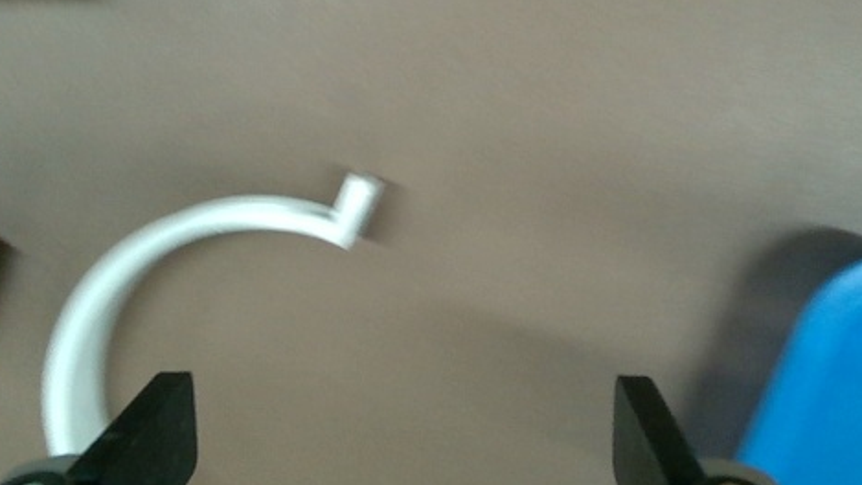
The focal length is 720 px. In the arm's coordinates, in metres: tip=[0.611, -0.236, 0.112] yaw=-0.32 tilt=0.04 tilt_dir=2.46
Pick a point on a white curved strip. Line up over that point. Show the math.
White curved strip: pixel (78, 419)
Spot straight below the gripper: (435, 278)
Offset right in the image ~ -0.142 m
Offset up in the image ~ -0.052 m
Image right, in the arm's axes = (cos(yaw), sin(yaw)) = (cos(-0.32), sin(-0.32)) = (0.949, -0.315)
Image up, in the arm's axes = (-sin(yaw), cos(yaw)) = (0.315, 0.949)
Move = offset right * image right + offset up * image up = -0.142 * (0.949, -0.315) + (-0.052) * (0.315, 0.949) = (-0.151, -0.005) m
New position = tip + move = (0.611, -0.236) + (-0.151, -0.005) = (0.460, -0.241) m
Length of the move = sqrt((-0.151)**2 + (-0.005)**2) = 0.151 m
Already lined up (within 0.02 m)? 0.151 >= 0.02, so no
